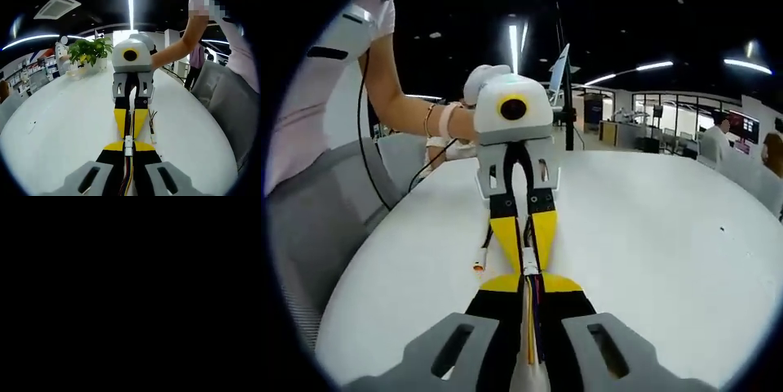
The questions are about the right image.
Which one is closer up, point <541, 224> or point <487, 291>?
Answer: point <487, 291>
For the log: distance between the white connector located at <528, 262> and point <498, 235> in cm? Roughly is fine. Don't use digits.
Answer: three centimetres
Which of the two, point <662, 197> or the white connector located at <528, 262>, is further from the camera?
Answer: point <662, 197>
